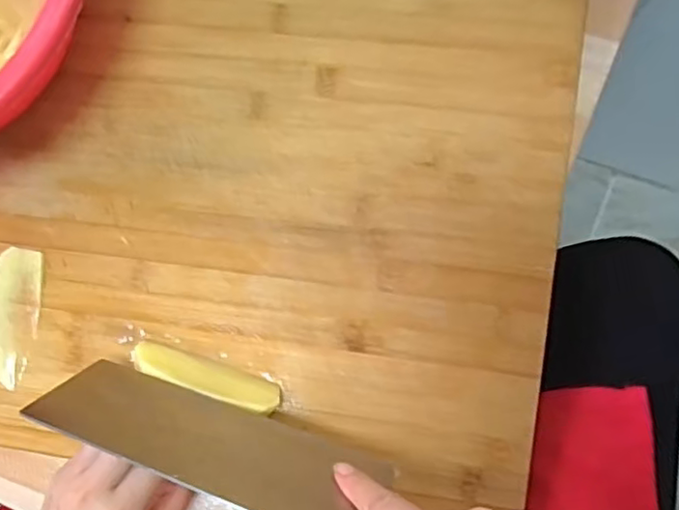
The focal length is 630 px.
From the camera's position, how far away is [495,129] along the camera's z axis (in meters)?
0.435

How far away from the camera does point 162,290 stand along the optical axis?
396 mm

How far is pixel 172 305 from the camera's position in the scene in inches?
15.50

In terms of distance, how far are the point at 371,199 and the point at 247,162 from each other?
83 mm

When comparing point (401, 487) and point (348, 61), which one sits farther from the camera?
point (348, 61)

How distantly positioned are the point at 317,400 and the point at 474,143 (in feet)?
0.622

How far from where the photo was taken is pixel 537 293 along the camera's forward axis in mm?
413

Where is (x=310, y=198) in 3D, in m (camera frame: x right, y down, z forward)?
(-0.020, -0.035, 0.414)

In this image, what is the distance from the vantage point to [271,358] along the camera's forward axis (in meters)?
0.389

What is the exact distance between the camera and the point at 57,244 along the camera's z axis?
0.394m

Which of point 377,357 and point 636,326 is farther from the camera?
point 636,326

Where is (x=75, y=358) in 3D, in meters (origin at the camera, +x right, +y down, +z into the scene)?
(-0.169, 0.066, 0.379)

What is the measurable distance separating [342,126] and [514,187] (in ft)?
0.373

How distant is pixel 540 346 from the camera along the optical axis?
407 millimetres

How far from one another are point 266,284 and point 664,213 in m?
0.752

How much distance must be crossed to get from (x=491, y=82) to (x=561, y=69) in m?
0.043

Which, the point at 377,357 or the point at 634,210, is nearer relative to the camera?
the point at 377,357

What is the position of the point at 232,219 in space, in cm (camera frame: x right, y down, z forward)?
(-7.0, -2.2, 40.6)

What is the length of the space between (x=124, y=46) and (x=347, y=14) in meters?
0.148

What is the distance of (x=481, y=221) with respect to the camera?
0.420m

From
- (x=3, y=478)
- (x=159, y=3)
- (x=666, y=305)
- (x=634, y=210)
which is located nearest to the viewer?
(x=3, y=478)

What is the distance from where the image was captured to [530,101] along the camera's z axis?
1.439 feet

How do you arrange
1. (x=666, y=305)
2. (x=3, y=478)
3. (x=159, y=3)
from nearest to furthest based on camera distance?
(x=3, y=478), (x=159, y=3), (x=666, y=305)
